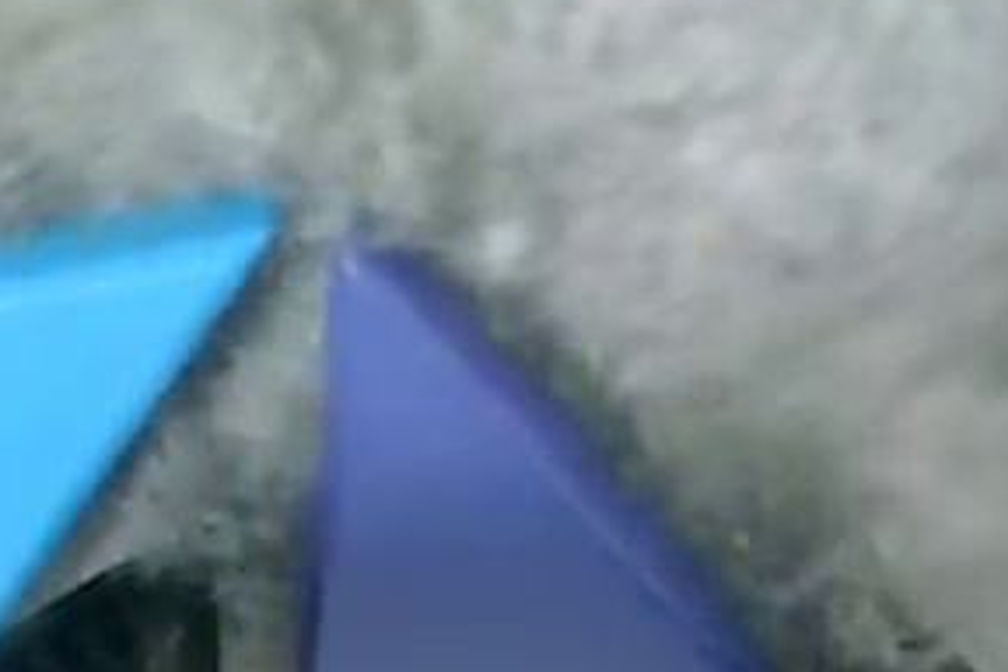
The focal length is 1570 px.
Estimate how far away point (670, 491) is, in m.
0.11
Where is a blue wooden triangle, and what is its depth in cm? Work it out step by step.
Location: (523, 656)
Opposite edges: (314, 612), (757, 651)
Size in the image = sqrt((757 - 314)^2 + (651 - 612)^2) = 445 px
Physical size ≈ 3.2 cm
Depth = focal length * physical size / size in the image = 1570 * 3.2 / 445 = 11.3 cm
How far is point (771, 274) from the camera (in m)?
0.10
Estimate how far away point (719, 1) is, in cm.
9.4
